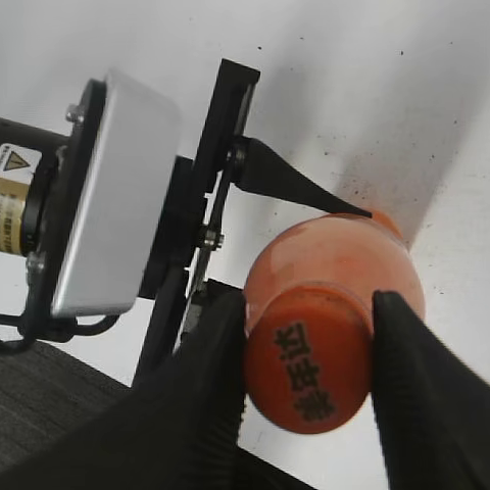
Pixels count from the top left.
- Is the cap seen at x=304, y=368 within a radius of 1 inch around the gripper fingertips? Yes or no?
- Yes.
